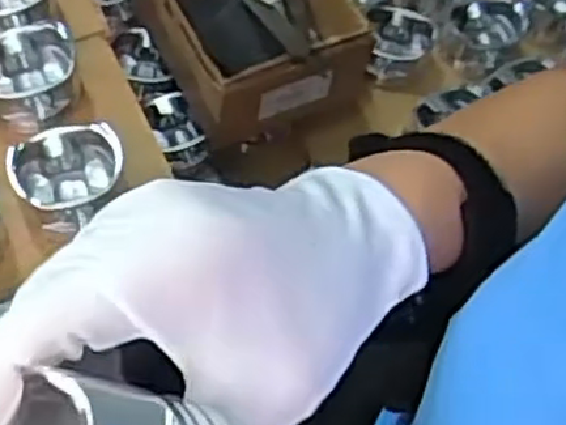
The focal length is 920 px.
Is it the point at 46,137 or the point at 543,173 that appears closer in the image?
the point at 543,173

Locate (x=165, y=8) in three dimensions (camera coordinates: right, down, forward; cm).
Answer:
(-10.3, -17.7, 78.2)

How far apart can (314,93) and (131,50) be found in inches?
8.00

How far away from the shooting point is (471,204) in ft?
1.183

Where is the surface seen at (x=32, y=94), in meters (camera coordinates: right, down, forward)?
(-0.179, -0.084, 0.630)

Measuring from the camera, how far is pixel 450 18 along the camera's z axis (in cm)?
93.1

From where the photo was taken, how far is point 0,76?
65.7 cm

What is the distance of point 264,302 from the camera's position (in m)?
0.266

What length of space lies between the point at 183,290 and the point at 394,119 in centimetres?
67.5

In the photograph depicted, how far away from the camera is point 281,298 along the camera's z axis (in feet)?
0.886

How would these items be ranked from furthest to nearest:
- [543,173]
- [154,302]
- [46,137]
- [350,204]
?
[46,137] → [543,173] → [350,204] → [154,302]

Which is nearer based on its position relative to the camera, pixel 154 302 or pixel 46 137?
pixel 154 302

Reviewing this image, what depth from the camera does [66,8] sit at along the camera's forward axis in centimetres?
71.0

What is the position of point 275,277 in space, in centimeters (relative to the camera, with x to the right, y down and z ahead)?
(-0.3, 1.9, 26.9)

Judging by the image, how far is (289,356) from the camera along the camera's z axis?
0.271 metres

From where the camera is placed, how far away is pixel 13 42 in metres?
0.653

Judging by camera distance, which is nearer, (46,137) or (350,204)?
(350,204)

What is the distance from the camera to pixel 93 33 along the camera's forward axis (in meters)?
0.710

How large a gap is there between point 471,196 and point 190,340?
0.149 m

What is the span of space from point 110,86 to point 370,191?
1.378 feet

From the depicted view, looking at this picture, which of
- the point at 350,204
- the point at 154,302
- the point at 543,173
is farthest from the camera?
the point at 543,173

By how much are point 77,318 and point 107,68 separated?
484mm

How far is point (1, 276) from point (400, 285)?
0.378m
